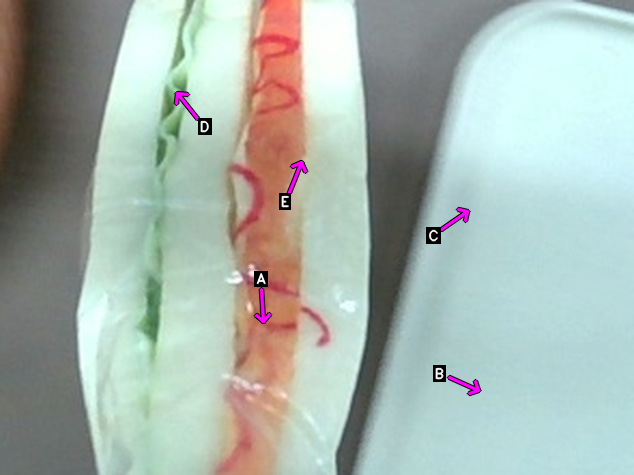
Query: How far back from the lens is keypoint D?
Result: 15 cm
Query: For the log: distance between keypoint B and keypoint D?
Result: 23 cm
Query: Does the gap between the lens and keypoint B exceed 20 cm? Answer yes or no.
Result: yes
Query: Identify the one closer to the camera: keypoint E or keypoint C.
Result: keypoint E
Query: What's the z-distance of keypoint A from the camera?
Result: 13 cm
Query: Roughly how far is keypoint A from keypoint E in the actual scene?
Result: 3 cm
